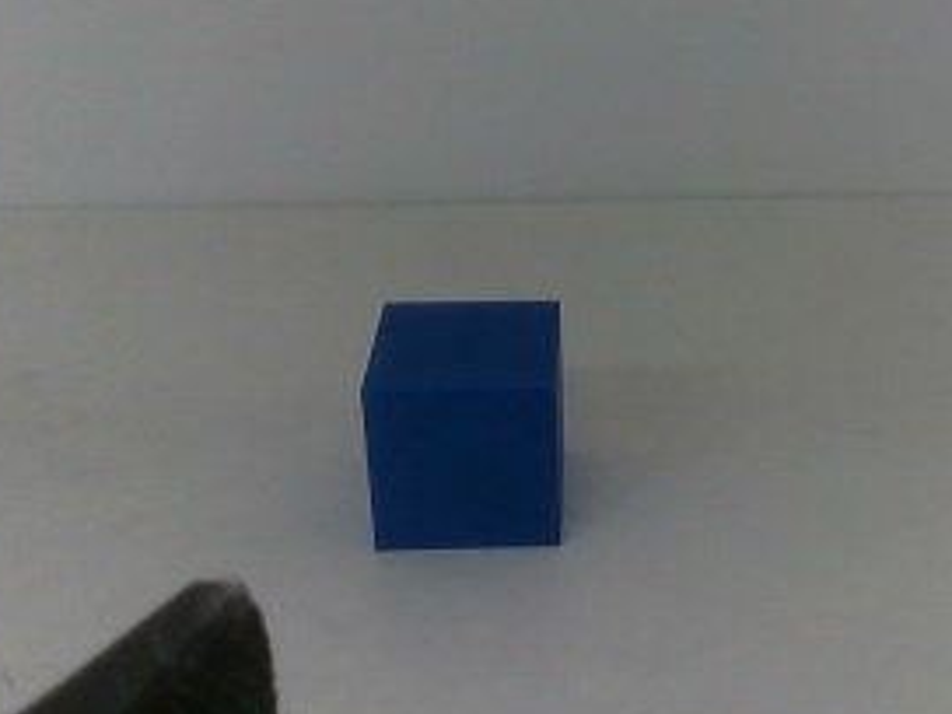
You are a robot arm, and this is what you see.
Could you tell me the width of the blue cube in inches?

Roughly 2in

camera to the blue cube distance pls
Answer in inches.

Roughly 16in

